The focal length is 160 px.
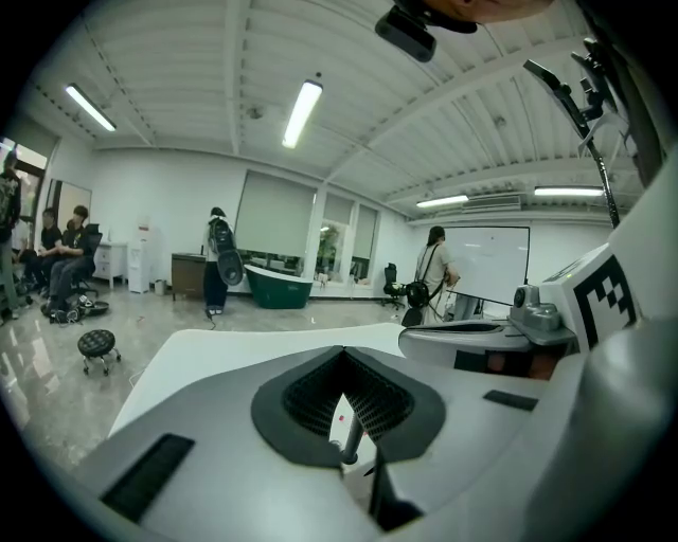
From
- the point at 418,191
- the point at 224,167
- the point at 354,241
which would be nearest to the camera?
the point at 224,167

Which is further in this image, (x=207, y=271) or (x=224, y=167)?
(x=224, y=167)

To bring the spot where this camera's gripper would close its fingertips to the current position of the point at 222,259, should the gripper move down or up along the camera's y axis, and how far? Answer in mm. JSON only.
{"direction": "up", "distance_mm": 179}

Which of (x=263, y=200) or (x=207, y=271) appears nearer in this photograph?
(x=207, y=271)

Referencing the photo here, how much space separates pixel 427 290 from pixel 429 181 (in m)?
2.500

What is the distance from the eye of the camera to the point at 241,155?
7.607 ft

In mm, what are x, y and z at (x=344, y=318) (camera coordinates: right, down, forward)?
(45, 915, 2948)

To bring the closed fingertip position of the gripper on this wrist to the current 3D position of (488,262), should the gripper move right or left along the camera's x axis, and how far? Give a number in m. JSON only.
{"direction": "right", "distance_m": 1.772}

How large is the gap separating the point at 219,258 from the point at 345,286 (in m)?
2.961

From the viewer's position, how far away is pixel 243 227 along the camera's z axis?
2.871 m

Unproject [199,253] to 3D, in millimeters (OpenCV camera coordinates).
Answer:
(-2703, -307, 2447)

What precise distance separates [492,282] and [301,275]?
346.5 cm

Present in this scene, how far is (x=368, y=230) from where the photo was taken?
14.342 ft

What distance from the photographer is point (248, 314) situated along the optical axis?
2.213m

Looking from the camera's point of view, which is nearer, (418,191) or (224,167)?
(224,167)

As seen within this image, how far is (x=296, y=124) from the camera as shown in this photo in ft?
4.861

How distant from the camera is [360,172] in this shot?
3088mm

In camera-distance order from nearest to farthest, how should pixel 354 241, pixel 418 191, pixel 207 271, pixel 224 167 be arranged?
pixel 207 271 < pixel 224 167 < pixel 418 191 < pixel 354 241

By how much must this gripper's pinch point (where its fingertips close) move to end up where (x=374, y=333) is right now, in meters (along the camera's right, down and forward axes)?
(0.224, 0.414, 0.996)

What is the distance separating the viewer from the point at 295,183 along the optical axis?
10.616 feet

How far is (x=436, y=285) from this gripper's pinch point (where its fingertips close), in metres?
2.049

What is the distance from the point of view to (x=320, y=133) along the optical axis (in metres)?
2.044

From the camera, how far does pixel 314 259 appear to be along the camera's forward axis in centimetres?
363.8

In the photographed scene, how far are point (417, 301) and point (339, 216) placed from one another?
2.833 metres

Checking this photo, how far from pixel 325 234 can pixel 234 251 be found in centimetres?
226.5

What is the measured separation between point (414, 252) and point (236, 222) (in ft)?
16.745

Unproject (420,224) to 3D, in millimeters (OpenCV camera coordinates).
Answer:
(2475, -1432, 4740)
